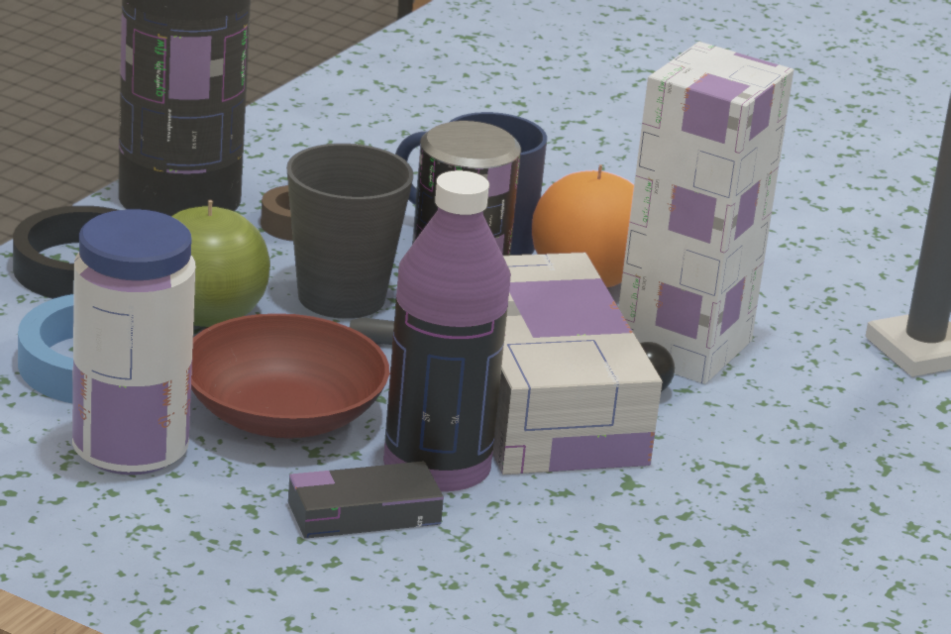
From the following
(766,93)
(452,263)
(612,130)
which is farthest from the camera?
(612,130)

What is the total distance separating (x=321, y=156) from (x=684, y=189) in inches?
10.06

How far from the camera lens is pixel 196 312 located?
167.0cm

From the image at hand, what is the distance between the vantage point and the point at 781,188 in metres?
1.962

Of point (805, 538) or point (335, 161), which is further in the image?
point (335, 161)

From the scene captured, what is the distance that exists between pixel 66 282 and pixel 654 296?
38.6cm

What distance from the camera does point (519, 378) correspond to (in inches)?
61.24

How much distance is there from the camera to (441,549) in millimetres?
1499

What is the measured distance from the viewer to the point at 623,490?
1.571 meters

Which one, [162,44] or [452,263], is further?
[162,44]

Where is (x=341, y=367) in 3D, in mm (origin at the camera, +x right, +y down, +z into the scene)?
(-85, 32, 1644)

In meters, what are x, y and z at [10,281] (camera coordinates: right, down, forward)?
(-0.310, -0.023, 1.734)

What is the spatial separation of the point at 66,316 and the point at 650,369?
0.379 metres

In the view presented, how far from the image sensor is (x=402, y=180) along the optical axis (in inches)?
67.96

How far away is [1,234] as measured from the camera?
3.409 m

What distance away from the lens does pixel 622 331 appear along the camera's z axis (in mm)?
1618

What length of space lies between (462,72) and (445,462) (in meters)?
0.628
